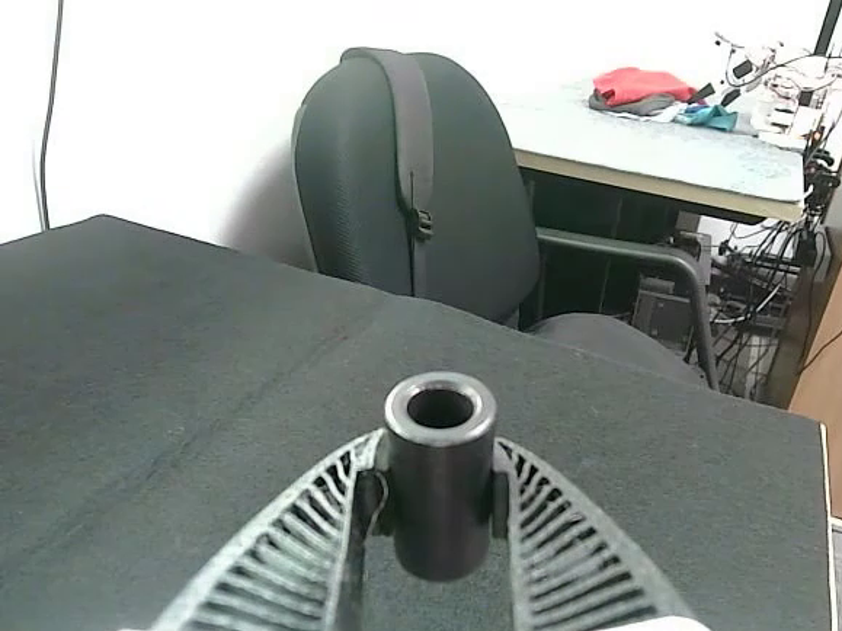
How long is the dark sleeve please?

42 millimetres

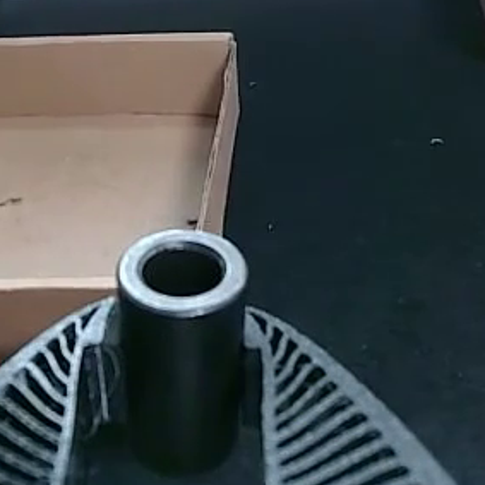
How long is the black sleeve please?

40 millimetres

